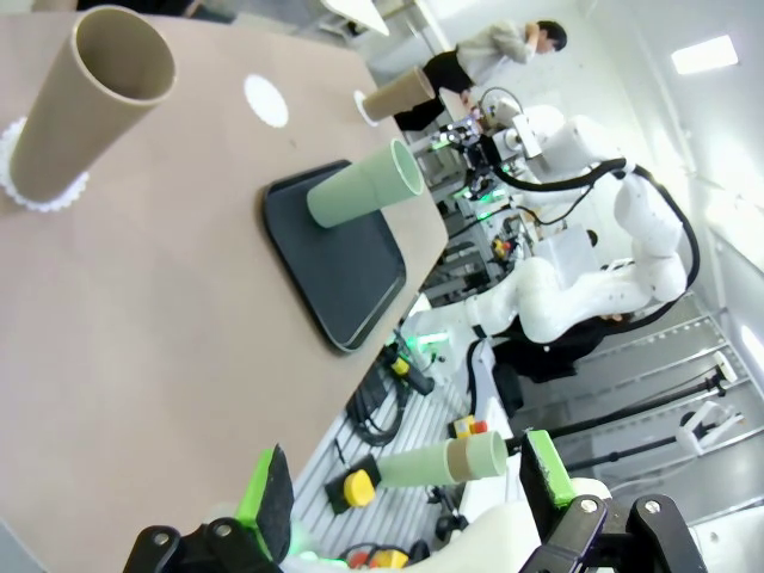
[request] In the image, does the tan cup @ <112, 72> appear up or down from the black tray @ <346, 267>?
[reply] up
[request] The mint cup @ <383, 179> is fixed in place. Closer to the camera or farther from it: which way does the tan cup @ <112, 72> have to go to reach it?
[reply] farther
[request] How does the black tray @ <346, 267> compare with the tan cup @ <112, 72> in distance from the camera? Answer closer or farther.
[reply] farther
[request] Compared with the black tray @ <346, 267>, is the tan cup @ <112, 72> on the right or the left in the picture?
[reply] left
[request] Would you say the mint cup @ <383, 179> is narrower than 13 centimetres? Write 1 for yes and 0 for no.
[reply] 1
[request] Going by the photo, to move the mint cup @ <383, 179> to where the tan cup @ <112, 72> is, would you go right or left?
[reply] left
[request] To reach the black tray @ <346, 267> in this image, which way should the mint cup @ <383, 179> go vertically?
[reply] down
